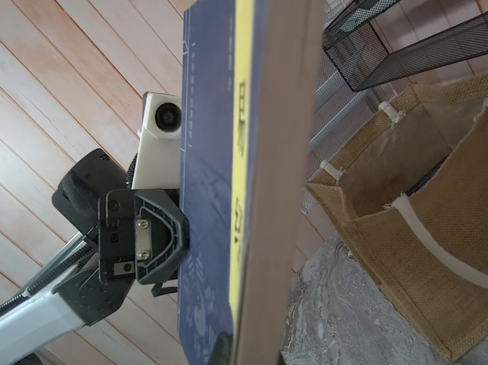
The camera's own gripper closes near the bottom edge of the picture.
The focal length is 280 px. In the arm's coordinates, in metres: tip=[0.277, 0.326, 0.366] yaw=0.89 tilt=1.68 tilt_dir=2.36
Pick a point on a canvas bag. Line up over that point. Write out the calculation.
Canvas bag: at (469, 224)
Spot straight below the gripper: below the picture
Gap right in the picture ~ 0.155 m
Gap up in the picture ~ 0.228 m
Picture right, in the arm's axes = (cos(yaw), sin(yaw)) = (cos(0.89), sin(0.89)) = (0.629, 0.777)
Picture up, in the arm's axes = (-sin(yaw), cos(yaw)) = (-0.777, 0.629)
Move = gap right * picture right + gap up * picture up = 0.155 * (0.629, 0.777) + 0.228 * (-0.777, 0.629) = (-0.080, 0.264) m
New position = tip + move = (0.277, 0.326) + (-0.080, 0.264) = (0.197, 0.590) m
Length of the move = sqrt((-0.080)**2 + 0.264**2) = 0.276 m
Already lined up (within 0.02 m)? 0.276 >= 0.02, so no
